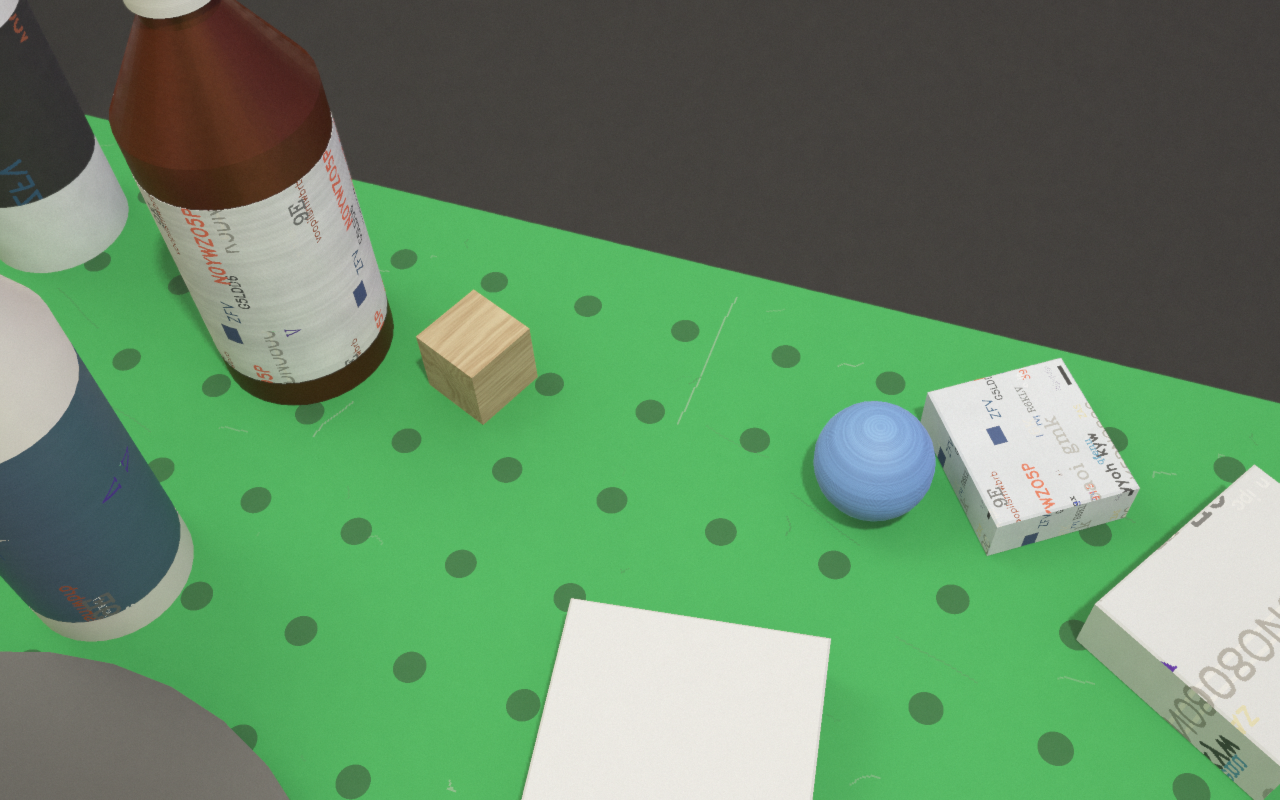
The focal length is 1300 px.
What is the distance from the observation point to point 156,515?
0.444m

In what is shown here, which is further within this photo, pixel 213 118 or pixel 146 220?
pixel 146 220

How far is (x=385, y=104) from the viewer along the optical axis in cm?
156.0

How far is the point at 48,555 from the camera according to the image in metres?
0.411

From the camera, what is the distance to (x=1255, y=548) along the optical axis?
1.416 ft

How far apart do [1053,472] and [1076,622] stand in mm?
52

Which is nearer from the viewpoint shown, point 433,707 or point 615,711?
point 615,711

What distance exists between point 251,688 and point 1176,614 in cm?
30.8

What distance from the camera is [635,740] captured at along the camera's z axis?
0.401 metres

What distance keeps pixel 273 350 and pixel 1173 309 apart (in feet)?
3.560

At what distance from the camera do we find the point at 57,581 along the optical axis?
42.4 cm

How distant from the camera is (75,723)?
1.402 ft

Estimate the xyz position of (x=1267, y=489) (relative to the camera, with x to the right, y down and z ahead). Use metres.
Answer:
(0.214, 0.031, 0.445)

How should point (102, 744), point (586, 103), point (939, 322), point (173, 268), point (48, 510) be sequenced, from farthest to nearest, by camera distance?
point (586, 103) > point (173, 268) > point (939, 322) > point (102, 744) > point (48, 510)

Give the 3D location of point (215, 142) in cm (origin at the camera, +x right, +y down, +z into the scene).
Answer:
(-13.4, -8.1, 41.0)

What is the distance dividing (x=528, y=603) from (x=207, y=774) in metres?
0.118

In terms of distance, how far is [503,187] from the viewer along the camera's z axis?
1.470m

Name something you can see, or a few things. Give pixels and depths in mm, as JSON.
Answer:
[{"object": "cube", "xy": [478, 356], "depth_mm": 489}, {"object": "ball", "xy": [874, 461], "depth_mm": 444}]
